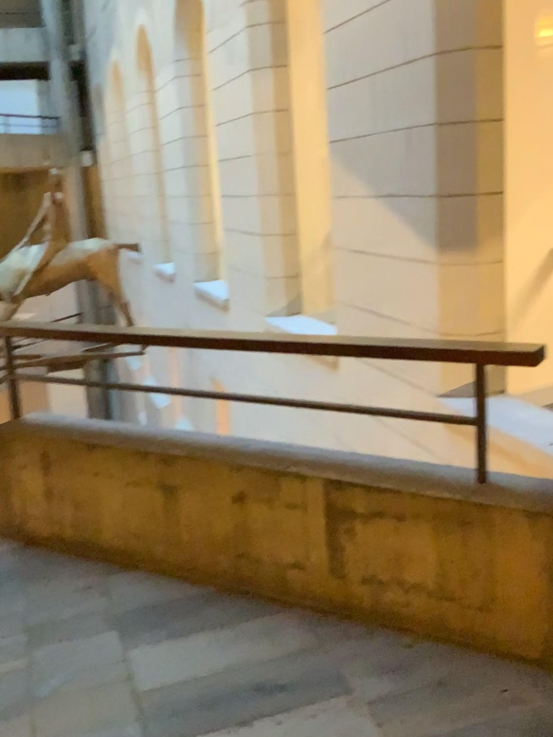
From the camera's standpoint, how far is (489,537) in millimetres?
2529

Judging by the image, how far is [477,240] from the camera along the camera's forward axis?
4.66m

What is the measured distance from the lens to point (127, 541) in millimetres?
3342

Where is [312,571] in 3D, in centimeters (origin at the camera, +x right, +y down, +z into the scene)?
(12, 71, 288)

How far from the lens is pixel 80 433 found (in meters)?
3.38

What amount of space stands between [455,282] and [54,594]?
9.23 ft

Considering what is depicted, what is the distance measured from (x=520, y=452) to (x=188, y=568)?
1673 mm

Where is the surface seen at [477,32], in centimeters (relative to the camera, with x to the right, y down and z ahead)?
(109, -182, 440)

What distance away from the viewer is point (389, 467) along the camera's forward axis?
2.74m

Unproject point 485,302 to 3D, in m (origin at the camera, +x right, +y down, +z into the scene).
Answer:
(1.21, -0.39, 4.78)

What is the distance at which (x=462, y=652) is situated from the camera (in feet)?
8.48

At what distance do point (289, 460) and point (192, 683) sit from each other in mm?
807

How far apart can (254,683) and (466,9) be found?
360 cm

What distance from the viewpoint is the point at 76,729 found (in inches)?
91.4

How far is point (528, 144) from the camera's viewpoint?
15.6ft

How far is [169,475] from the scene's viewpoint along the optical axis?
316 centimetres

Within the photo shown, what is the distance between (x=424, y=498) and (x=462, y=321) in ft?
7.63
